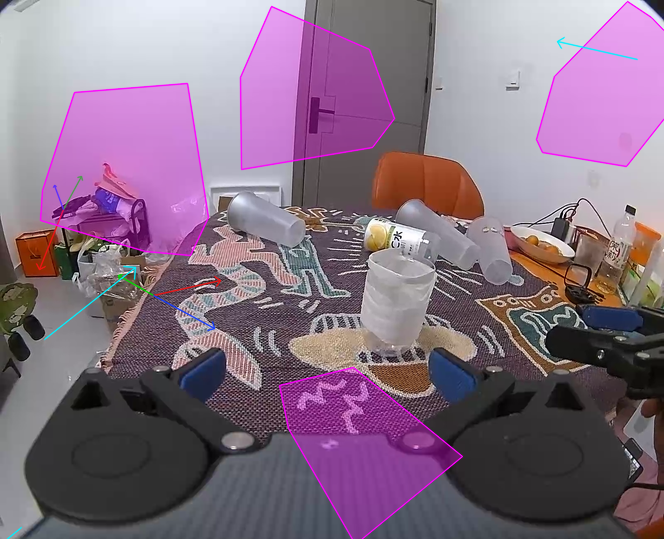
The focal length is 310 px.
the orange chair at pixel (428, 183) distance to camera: 109.8 centimeters
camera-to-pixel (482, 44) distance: 113.2 centimeters
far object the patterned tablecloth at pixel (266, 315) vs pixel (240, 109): pixel (240, 109)
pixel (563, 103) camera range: 78.1 centimeters
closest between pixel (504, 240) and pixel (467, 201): pixel (504, 240)
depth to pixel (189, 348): 30.0 centimeters
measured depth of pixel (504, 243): 51.8 centimeters
